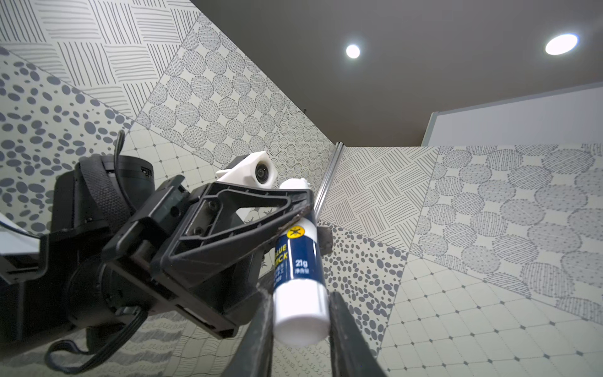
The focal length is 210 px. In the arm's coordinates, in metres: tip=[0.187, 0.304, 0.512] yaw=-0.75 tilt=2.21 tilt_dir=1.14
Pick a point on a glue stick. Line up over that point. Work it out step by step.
Glue stick: at (302, 324)
Spot straight below the gripper: (300, 304)
Gap right in the picture ≈ 0.002 m
Gap up in the picture ≈ -0.016 m
Picture right, in the arm's axes = (cos(yaw), sin(yaw)) = (cos(-0.75), sin(-0.75)) = (0.732, -0.682)
Picture up, in the arm's axes = (-sin(yaw), cos(yaw)) = (0.682, 0.732)
Move = gap right × picture right + gap up × picture up = 0.002 × (0.732, -0.682) + (-0.016) × (0.682, 0.732) = (-0.009, -0.013) m
Goal = tip + move = (0.187, 0.304) + (-0.009, -0.013) = (0.178, 0.291) m
Length of the move = √((-0.009)² + (-0.013)²) = 0.016 m
Already lined up (within 0.02 m)? 0.016 < 0.02, so yes
